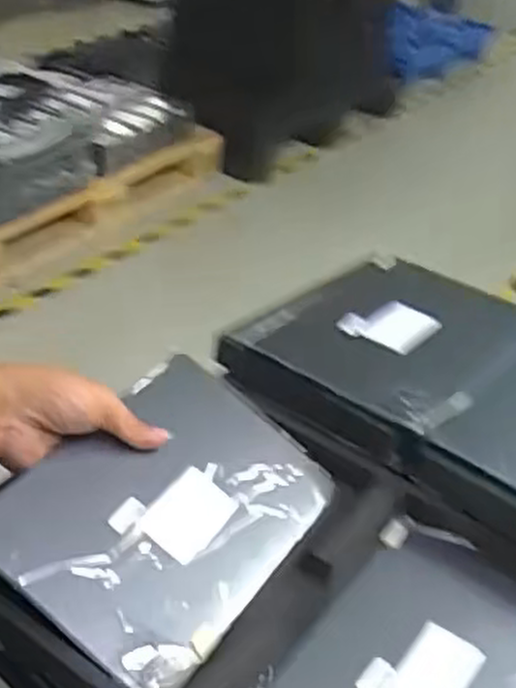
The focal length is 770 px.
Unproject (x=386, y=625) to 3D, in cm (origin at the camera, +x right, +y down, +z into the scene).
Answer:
(8.7, 18.8, 50.4)

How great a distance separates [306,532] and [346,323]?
0.217 m

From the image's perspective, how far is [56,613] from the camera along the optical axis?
17.04 inches

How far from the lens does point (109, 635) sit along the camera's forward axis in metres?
0.439

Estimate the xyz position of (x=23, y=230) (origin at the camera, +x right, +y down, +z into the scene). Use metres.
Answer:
(-0.604, -0.278, 2.034)

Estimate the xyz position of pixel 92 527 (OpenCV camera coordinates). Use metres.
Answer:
(-0.107, 0.119, 0.482)

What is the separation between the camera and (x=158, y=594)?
0.471 meters

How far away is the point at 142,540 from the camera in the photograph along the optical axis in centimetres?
49.6

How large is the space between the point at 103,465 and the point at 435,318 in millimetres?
360

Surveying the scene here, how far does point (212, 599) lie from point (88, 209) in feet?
6.260

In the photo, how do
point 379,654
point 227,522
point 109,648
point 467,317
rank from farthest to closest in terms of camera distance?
point 467,317, point 227,522, point 379,654, point 109,648

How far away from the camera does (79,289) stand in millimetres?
1983

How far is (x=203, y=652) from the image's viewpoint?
0.458 meters

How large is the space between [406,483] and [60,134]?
1688mm

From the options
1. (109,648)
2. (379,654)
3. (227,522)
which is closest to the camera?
(109,648)

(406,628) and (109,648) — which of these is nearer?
(109,648)

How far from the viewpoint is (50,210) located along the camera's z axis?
204.2cm

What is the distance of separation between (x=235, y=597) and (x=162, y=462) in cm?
11.2

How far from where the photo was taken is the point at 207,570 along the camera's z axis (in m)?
0.501

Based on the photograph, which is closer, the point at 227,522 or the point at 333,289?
the point at 227,522

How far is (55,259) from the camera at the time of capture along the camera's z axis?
2180 millimetres

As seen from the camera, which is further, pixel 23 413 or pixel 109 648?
pixel 23 413

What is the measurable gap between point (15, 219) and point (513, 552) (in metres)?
1.685
